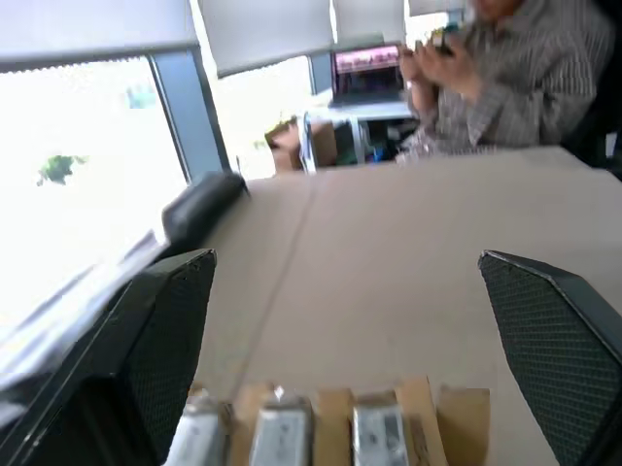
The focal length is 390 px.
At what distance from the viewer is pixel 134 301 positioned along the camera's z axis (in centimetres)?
6.8

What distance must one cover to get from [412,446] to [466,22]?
967 millimetres

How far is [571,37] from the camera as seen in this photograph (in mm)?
759

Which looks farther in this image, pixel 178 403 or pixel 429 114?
pixel 429 114

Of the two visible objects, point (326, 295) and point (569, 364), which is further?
point (326, 295)

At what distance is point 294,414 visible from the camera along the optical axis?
0.615 feet

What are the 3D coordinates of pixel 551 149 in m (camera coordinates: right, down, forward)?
(0.391, -0.140, 0.621)

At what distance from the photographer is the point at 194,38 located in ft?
4.382

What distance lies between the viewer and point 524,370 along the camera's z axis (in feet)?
0.276

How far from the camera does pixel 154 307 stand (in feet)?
0.220

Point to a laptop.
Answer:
(367, 68)

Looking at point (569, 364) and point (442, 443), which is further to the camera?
point (442, 443)

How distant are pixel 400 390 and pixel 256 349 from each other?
134mm

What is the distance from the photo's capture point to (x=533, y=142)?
821mm

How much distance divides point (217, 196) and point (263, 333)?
0.264 meters

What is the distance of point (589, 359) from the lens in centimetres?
6.3

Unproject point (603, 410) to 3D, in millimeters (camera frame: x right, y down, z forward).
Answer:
(47, 28, 62)

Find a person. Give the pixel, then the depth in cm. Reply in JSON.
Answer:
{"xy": [506, 77], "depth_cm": 83.3}
